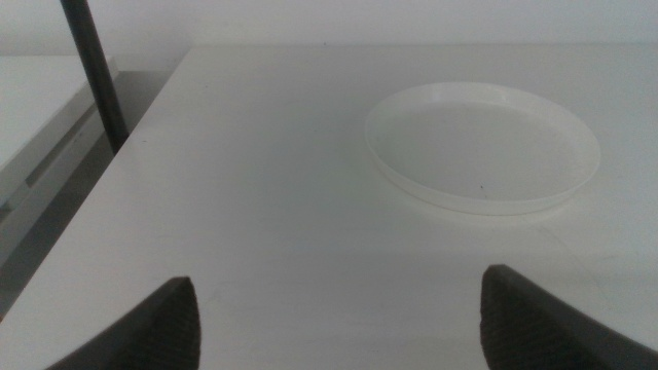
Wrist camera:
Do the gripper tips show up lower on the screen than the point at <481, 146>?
Yes.
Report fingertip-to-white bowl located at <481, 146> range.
Estimated at 313mm.
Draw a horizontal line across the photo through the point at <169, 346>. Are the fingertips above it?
Yes.
